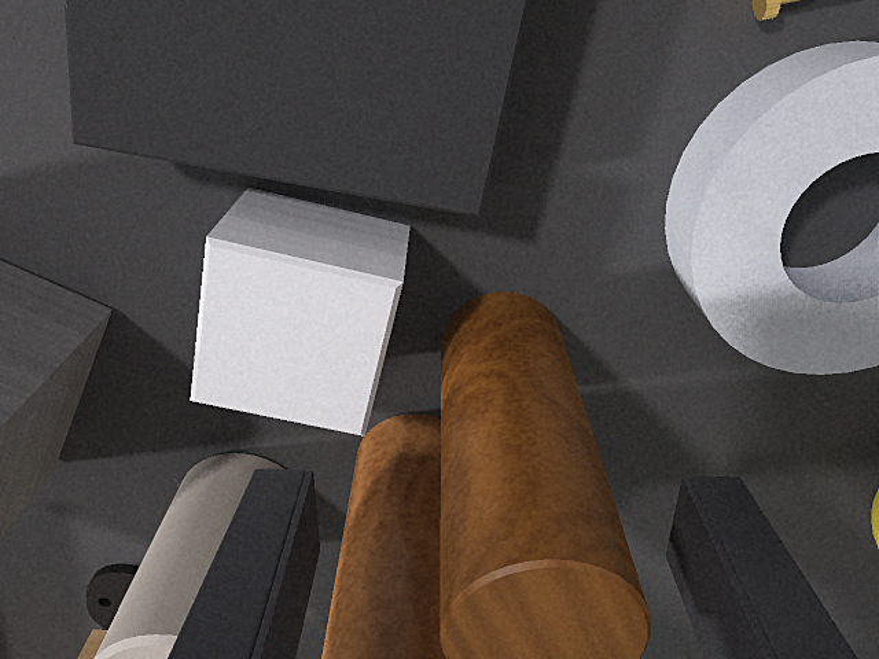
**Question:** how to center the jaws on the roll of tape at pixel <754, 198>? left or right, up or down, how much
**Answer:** Right by 5.1 cm and up by 5.0 cm

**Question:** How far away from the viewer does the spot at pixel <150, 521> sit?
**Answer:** 20.2 cm

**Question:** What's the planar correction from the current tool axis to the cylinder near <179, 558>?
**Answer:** Left by 6.9 cm and down by 2.7 cm

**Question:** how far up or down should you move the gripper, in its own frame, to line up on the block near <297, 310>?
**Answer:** Up by 3.2 cm

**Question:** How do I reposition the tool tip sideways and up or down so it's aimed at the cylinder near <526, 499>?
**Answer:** Right by 0.3 cm and up by 2.0 cm

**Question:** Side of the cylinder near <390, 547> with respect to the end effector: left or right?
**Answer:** Left

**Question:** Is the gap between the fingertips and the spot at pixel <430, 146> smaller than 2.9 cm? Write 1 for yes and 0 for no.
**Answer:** 0

